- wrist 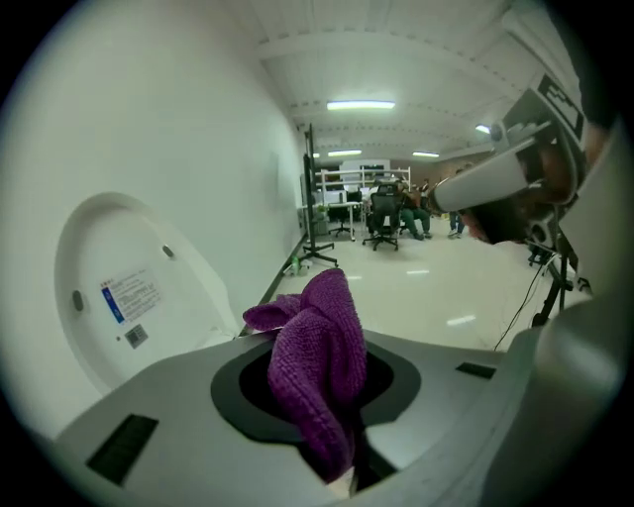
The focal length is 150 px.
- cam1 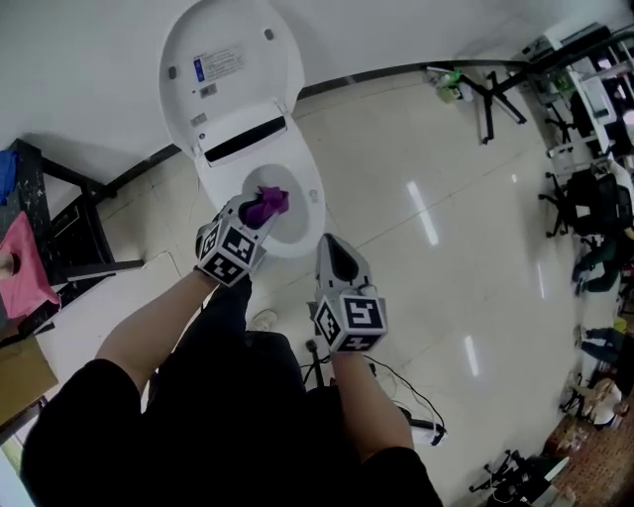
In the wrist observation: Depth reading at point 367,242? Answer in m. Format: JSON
{"value_m": 2.79}
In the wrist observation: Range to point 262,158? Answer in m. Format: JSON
{"value_m": 1.30}
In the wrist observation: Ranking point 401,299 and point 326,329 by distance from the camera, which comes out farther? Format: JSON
{"value": "point 401,299"}
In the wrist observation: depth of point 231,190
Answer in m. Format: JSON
{"value_m": 0.86}
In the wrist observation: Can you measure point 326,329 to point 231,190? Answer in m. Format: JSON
{"value_m": 1.06}
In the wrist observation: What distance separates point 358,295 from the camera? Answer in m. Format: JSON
{"value_m": 1.38}
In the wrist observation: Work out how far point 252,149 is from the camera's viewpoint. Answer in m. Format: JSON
{"value_m": 1.09}
